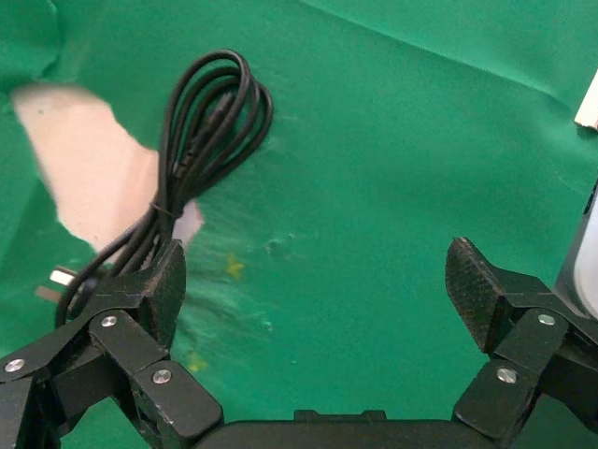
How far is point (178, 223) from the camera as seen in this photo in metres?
0.288

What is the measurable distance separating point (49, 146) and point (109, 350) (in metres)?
0.248

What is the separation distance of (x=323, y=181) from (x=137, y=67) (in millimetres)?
158

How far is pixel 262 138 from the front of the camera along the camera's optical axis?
29.3 cm

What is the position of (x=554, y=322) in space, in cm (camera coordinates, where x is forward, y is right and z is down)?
(10.5, 6.4, 2.5)

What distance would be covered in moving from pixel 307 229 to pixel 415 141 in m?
0.104

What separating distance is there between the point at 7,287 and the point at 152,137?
14.5 cm

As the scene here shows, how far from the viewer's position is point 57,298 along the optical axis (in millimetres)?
278

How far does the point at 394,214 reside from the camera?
0.302 m

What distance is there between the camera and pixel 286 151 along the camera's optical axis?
0.298 m

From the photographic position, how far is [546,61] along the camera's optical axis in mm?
303

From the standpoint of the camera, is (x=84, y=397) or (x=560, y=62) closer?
(x=84, y=397)

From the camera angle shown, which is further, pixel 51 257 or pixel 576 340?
pixel 51 257

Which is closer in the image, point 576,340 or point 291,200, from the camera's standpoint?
point 576,340

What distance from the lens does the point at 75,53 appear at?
0.284 meters

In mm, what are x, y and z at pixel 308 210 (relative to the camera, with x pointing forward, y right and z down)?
(298, 7, -10)

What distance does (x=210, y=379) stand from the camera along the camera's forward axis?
0.290 m

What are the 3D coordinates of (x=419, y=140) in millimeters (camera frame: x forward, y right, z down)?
(302, 89, -62)

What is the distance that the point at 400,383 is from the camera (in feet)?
0.988

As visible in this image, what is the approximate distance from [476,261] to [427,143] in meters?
0.182

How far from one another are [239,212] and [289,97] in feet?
0.306
